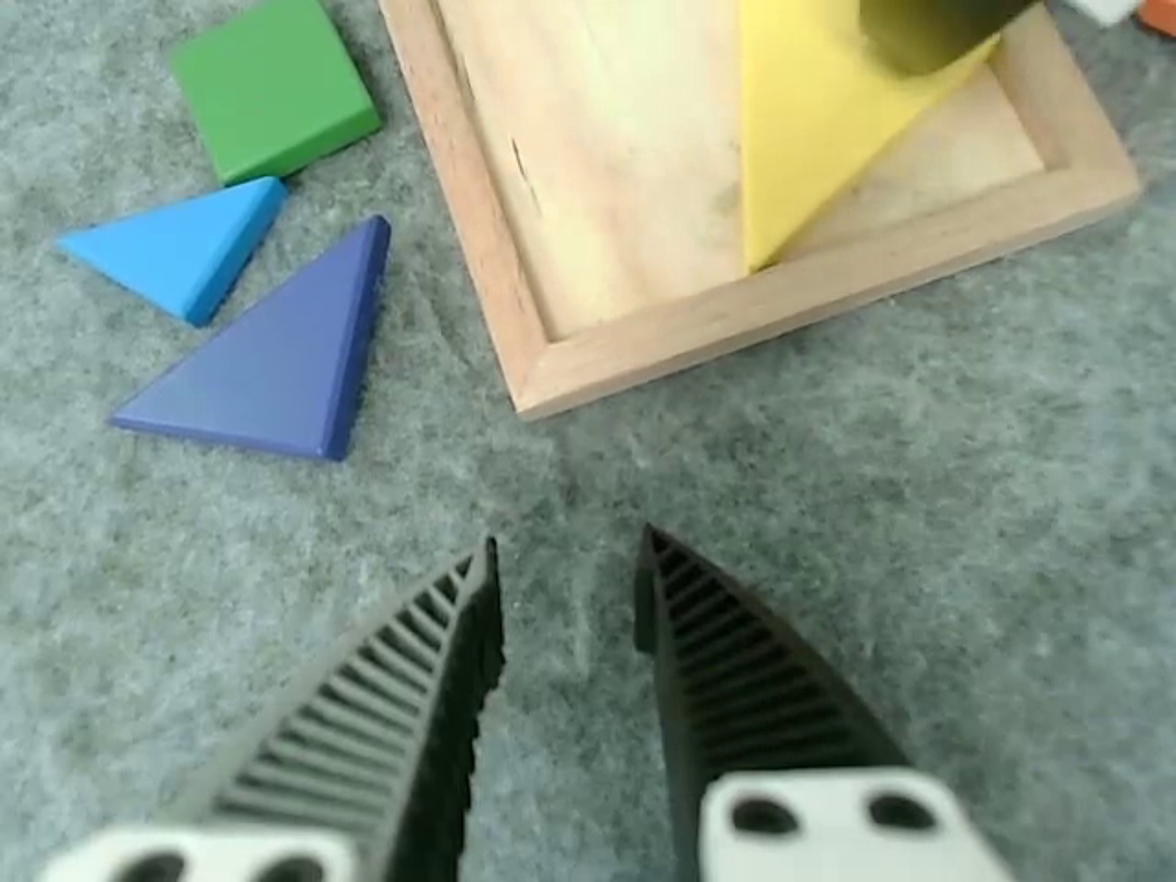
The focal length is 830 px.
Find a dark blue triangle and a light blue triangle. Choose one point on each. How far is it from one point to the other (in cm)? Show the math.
Dark blue triangle: at (274, 359), depth ≈ 15.1 cm
Light blue triangle: at (184, 250), depth ≈ 15.8 cm
Gap in the image plane ≈ 2.9 cm
Depth gap = 15.8 - 15.1 = 0.7 cm
Distance = √(gap in the image plane² + depth gap²) = √(2.9² + 0.7²) = 3.0 cm
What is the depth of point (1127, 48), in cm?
14.4
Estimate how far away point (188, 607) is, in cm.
15.2
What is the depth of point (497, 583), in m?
0.12
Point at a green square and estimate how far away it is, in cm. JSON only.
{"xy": [271, 85], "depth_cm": 15.9}
